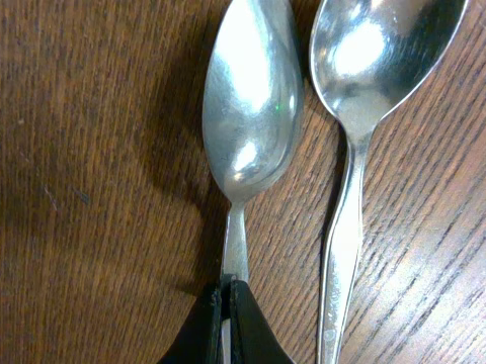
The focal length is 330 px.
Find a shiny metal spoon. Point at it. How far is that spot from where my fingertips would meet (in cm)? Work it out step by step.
Where the fingertips would meet: pixel (225, 299), depth ~ 9.5 cm
Shiny metal spoon: pixel (253, 97), depth ~ 7.3 cm
Ahead = object depth - fingertip depth = 7.3 - 9.5 = -2.2 cm
Right of the fingertips ~ 0.7 cm
Down from the fingertips ~ -5.3 cm
Total distance = sqrt(ahead**2 + right**2 + down**2) = sqrt((-2.2)**2 + 0.7**2 + (-5.3)**2) = 5.8 cm
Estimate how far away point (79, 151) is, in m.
0.082
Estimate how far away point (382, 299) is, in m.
0.101
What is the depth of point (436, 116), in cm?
7.8
